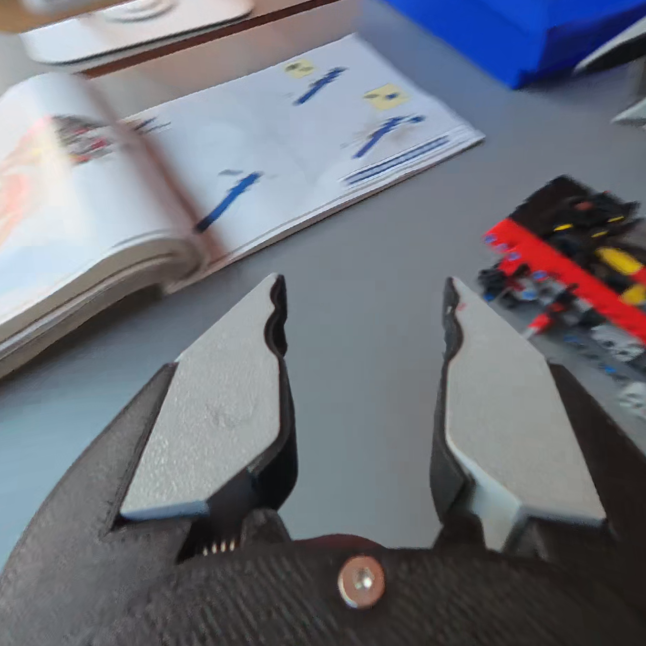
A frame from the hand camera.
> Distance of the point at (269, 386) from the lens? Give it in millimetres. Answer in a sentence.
The camera sees the point at (269, 386) at a depth of 87 mm.
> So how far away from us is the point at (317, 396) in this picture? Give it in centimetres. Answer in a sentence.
The camera is separated from the point at (317, 396) by 21.2 cm.
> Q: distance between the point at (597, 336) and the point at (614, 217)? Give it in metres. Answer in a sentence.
The point at (597, 336) and the point at (614, 217) sit about 0.065 m from each other.
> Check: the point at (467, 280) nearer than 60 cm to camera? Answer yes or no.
yes
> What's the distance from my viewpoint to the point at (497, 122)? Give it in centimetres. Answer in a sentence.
The estimated depth of the point at (497, 122) from the camera is 31.1 cm.
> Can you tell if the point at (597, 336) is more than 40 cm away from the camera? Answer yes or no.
no
